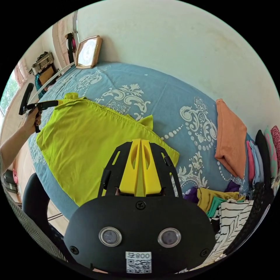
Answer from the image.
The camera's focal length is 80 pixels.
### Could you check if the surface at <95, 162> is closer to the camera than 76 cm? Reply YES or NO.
YES.

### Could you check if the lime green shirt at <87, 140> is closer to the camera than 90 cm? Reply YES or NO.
YES.

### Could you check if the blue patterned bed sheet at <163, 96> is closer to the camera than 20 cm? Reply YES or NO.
NO.

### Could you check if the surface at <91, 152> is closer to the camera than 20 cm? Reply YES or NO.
NO.

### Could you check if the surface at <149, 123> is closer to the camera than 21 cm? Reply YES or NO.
NO.

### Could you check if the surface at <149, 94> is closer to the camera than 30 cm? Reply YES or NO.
NO.

